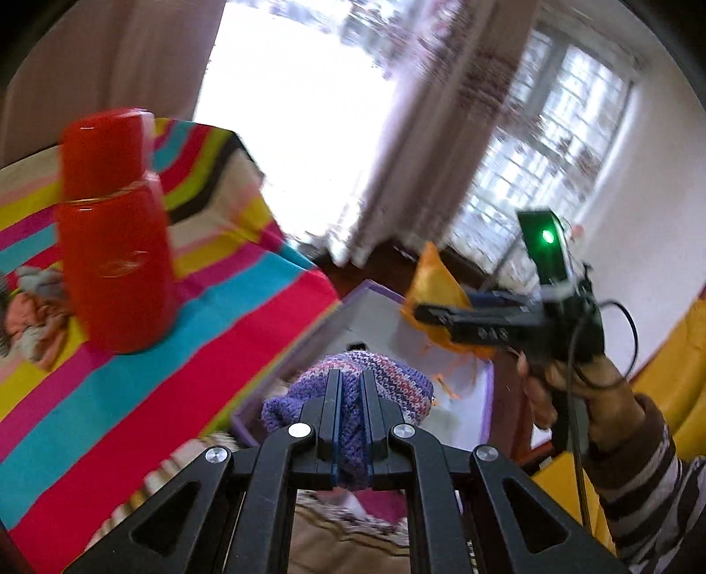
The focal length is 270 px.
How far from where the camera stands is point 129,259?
167 millimetres

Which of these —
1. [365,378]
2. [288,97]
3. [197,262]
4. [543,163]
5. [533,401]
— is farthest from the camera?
[543,163]

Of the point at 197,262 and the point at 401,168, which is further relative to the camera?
the point at 401,168

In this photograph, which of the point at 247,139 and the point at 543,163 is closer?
the point at 247,139

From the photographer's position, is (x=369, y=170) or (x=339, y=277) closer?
(x=369, y=170)

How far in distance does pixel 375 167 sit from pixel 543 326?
42.58 inches

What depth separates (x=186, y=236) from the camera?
14.76 inches

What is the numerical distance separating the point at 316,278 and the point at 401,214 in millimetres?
1507

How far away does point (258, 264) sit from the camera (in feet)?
1.245

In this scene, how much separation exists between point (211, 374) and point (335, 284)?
1202 mm

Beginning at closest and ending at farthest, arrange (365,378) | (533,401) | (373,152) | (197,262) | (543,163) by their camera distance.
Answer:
(365,378), (533,401), (197,262), (373,152), (543,163)

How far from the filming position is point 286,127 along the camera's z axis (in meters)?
0.794

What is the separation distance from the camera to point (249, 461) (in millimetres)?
65

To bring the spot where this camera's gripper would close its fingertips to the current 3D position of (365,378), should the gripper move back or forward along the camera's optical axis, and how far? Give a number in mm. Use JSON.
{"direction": "back", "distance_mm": 21}

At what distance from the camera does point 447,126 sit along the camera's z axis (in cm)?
132.7

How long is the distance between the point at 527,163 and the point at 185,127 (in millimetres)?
1901

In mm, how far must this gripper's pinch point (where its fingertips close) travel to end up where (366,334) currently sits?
341

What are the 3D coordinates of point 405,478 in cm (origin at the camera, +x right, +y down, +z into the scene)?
(1.5, 4.8, 6.2)

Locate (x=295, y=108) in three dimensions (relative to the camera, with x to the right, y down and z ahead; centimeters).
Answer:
(-18.6, -67.9, 75.7)

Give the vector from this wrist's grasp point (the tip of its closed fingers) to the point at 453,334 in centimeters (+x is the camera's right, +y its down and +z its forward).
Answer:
(7.4, -1.3, 4.9)

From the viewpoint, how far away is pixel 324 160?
42.47 inches

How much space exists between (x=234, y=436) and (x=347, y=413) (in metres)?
0.151

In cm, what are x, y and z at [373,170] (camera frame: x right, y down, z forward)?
(10.4, -56.7, 106.3)

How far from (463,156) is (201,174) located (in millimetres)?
1524

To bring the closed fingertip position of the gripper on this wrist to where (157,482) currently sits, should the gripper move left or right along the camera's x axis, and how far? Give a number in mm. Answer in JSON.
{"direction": "left", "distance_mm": 131}

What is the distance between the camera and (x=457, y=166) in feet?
4.699

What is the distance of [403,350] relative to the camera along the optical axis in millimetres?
449
